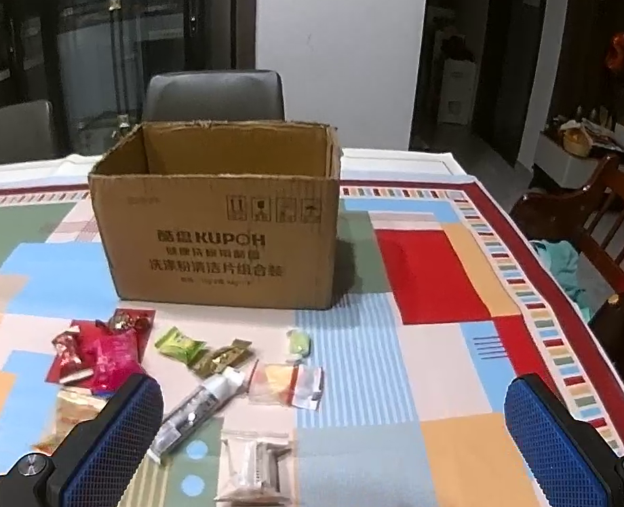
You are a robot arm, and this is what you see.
Q1. Is the camera closer to the point at (500, 20) than to the point at (463, 397)? Yes or no?
A1. no

Q2. Are the camera and the point at (374, 434) separated by more than 18 cm? Yes or no?
A2. yes

Q3. Which sits further from the lens, the point at (237, 311) or the point at (549, 87)?
A3. The point at (549, 87) is further.

